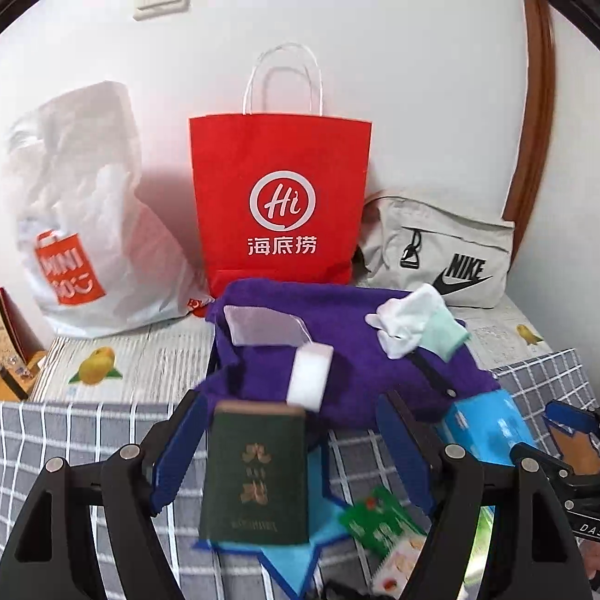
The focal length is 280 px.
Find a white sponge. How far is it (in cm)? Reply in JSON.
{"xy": [310, 376], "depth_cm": 24.0}
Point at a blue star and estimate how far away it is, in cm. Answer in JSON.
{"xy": [291, 558], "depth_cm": 18.2}
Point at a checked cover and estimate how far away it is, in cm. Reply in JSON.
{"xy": [65, 443], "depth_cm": 21.9}
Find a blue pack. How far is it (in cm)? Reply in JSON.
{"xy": [486, 429], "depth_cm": 21.9}
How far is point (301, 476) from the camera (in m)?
0.19
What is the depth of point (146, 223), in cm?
29.5
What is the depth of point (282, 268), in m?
0.41
